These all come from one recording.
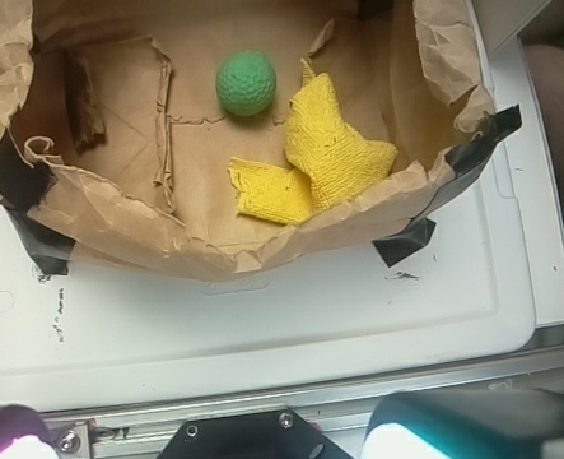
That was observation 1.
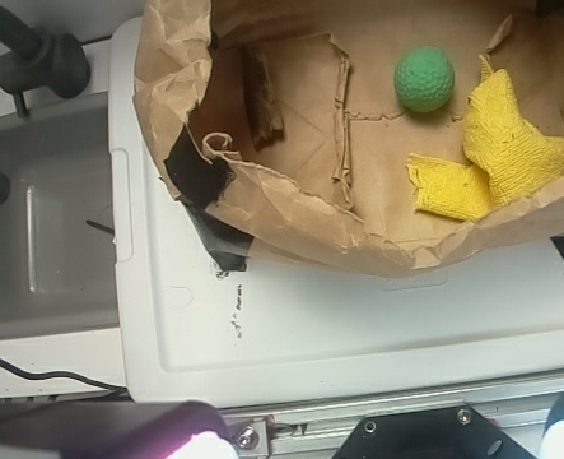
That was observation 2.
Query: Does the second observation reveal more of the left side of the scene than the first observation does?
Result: Yes
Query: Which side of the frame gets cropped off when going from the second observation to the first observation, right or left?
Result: Left
